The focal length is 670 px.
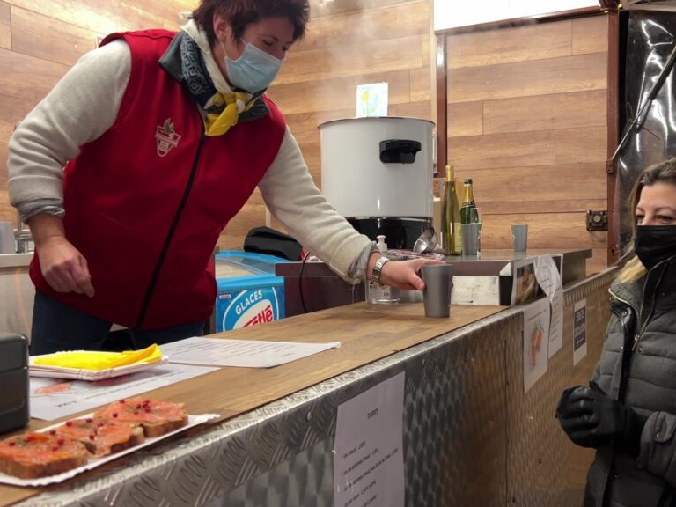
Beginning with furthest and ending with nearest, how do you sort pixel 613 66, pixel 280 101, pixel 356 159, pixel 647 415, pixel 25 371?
1. pixel 280 101
2. pixel 613 66
3. pixel 356 159
4. pixel 647 415
5. pixel 25 371

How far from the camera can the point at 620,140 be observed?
361 centimetres

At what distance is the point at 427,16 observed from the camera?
13.2 feet

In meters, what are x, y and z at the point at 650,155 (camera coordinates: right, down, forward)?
(1.68, -0.53, 3.54)

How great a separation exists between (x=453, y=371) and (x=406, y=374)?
0.64 ft

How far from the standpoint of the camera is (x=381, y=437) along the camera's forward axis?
863 mm

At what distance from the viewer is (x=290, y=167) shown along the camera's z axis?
66.3 inches

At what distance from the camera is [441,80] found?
4000 mm

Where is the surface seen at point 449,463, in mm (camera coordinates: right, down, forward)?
(183, 345, 1098)

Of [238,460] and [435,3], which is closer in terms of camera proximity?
[238,460]

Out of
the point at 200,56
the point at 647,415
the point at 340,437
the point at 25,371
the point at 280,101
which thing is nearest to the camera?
the point at 25,371

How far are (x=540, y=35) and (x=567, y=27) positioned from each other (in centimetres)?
15

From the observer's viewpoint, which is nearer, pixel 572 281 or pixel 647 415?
pixel 647 415

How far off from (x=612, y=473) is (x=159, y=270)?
40.6 inches

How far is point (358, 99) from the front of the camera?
296 cm

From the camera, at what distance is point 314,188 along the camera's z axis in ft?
5.62

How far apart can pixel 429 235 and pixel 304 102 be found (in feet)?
8.89

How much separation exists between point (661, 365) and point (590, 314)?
1.19 meters

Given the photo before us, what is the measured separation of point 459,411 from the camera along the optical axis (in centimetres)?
112

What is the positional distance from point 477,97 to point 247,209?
171 cm

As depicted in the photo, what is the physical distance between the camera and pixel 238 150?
154 cm

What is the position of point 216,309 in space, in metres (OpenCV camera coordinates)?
(-0.54, 0.25, 3.05)

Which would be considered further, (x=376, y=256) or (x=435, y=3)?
(x=435, y=3)
